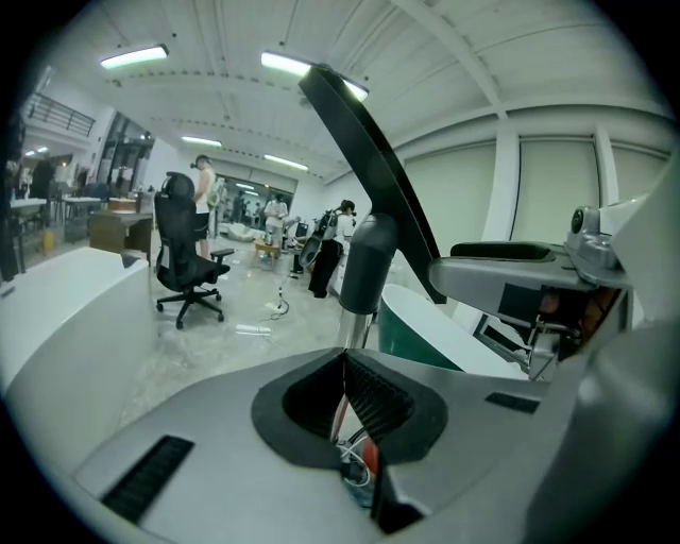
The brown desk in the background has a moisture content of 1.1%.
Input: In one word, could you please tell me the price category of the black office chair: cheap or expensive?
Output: Unknown
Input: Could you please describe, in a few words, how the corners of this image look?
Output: Dark, with rounded fisheye vignetting
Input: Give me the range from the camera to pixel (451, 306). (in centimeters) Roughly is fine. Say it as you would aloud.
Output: one hundred fifty-three centimetres
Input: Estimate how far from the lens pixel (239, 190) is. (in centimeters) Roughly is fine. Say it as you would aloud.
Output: four hundred twenty-three centimetres
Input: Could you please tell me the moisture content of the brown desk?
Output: The brown desk has a moisture content of 1.1%.
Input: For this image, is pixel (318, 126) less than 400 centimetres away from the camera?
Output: yes
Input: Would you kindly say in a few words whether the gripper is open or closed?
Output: Unclear from this view
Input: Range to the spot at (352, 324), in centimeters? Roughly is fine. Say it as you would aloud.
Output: fourteen centimetres
